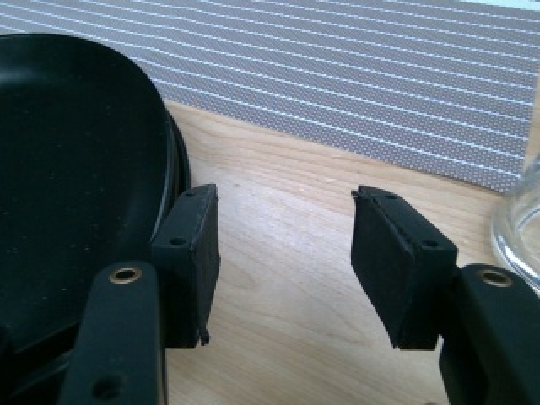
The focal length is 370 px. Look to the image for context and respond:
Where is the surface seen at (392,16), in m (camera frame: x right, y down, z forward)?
(0.082, -0.126, 0.250)

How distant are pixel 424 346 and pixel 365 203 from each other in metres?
0.038

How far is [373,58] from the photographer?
228 mm

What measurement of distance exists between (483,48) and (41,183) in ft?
0.856

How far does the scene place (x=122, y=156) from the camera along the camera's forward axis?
174 millimetres

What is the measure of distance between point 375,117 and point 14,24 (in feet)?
0.975

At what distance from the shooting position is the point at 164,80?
235 mm

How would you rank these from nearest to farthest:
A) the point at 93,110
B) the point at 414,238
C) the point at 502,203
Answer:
the point at 414,238 < the point at 502,203 < the point at 93,110

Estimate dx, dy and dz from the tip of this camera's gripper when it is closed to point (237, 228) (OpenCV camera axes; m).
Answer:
(-0.020, 0.004, 0.060)

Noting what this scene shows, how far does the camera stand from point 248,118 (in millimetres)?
209

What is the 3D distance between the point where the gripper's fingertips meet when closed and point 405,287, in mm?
43

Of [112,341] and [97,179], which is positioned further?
[97,179]

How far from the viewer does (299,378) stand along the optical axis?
0.450 feet

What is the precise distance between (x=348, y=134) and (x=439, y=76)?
6.9cm

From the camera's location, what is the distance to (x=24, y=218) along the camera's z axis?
168 millimetres

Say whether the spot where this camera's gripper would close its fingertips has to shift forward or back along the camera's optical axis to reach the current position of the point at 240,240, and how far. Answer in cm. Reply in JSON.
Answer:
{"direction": "forward", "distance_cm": 5.7}

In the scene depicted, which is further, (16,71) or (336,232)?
(16,71)

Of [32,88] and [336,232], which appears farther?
[32,88]

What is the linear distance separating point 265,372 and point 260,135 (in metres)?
0.119

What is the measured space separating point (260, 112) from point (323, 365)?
0.450ft

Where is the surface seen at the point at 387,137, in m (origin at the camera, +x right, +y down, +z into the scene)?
(0.061, -0.034, 0.194)

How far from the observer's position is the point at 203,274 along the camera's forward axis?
0.079 metres

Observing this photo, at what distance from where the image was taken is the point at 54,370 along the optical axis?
5.9 cm

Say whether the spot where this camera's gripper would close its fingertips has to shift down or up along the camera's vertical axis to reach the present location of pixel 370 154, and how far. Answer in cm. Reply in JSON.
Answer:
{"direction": "up", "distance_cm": 3.3}

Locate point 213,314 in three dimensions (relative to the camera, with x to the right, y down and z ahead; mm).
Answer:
(-24, 47, 152)

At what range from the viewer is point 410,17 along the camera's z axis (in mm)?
247

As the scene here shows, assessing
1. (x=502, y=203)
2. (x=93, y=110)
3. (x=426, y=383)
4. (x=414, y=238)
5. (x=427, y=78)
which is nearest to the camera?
(x=414, y=238)
